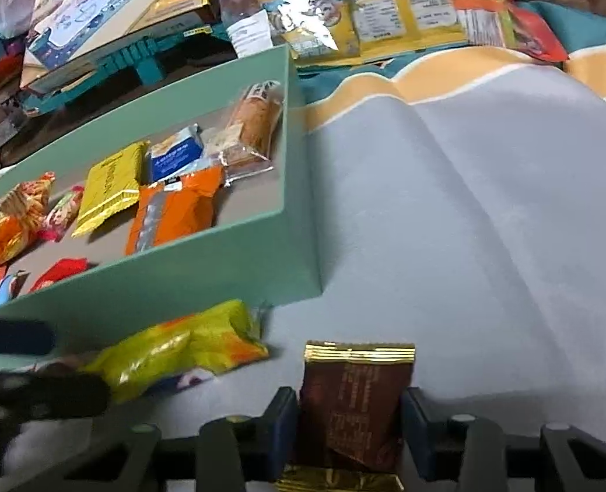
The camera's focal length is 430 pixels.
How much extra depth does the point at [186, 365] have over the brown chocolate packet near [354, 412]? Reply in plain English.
Estimated 6.7 centimeters.
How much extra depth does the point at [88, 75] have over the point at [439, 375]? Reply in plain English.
Estimated 38.0 centimeters.
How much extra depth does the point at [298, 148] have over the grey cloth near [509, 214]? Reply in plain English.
Estimated 4.3 centimeters.
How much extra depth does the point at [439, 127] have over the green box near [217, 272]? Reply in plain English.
Estimated 8.9 centimeters.
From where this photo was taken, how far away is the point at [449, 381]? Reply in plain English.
It's roughly 16.2 centimeters from the lens.
